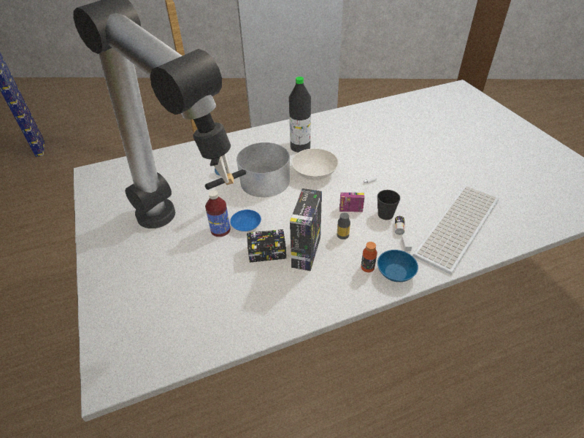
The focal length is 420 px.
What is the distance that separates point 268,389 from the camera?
176.9 cm

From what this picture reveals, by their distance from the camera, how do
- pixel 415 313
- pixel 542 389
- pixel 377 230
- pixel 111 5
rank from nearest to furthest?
pixel 111 5 < pixel 377 230 < pixel 542 389 < pixel 415 313

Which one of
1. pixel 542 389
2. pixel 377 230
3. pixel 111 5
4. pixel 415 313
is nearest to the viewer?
pixel 111 5

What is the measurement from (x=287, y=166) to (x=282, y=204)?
145mm

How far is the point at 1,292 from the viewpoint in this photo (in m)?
2.17

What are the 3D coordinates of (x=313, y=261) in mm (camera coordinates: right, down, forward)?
(69, 137, 1362)

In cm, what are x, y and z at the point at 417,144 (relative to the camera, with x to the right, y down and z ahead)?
(54.0, -32.3, 182.8)

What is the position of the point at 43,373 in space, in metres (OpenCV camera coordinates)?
(-1.082, 0.672, 1.845)

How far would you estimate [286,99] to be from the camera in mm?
2681

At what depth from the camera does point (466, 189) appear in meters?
1.58

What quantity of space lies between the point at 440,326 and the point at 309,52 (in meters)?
1.70

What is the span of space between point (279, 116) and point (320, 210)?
156.7 cm

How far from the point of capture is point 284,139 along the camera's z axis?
1.88m

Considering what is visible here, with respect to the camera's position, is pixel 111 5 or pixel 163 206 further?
pixel 163 206

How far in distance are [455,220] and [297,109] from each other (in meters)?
0.72

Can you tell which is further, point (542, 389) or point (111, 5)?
point (542, 389)

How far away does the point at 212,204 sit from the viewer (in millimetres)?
1368

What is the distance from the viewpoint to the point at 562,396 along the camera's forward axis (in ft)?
5.64

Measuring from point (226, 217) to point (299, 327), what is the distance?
1.488 ft

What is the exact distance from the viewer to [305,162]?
5.660ft

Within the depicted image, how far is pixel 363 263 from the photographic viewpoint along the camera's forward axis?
131.0 cm

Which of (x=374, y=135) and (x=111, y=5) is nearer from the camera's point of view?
(x=111, y=5)

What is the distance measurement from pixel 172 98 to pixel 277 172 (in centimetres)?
67.7
